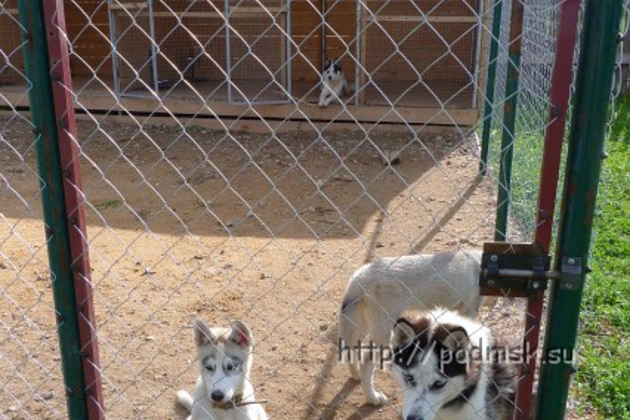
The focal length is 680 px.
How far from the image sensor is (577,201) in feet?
5.17

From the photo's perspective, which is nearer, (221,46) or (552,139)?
(552,139)

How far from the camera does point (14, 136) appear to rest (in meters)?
8.91

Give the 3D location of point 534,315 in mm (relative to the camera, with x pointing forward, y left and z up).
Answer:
(1720, -561, -270)

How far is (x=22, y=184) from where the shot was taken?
22.9ft

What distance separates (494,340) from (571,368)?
3.05ft

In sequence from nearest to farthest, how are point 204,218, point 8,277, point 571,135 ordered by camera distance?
point 571,135
point 8,277
point 204,218

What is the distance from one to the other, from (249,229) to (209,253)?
616mm

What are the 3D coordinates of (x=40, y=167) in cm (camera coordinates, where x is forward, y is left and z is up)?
(181, 73, 11)

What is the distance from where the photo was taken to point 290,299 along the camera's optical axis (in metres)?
4.26

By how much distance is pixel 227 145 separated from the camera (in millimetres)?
8506

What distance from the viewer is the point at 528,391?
1.85 m

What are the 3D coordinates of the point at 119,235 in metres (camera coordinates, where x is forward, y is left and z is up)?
(5.50, 1.59, -0.21)

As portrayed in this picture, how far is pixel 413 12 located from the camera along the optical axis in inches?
392

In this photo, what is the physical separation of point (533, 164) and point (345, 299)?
5.69 ft

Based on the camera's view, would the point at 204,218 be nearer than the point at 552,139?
No

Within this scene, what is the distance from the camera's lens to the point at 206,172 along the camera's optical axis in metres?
7.28

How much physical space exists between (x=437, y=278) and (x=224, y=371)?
115 cm

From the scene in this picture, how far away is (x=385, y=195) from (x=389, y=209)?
45 centimetres

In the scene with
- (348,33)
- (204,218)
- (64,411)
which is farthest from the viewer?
(348,33)

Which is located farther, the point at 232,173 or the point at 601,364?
the point at 232,173

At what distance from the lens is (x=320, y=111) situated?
28.9ft

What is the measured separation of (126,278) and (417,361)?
285cm
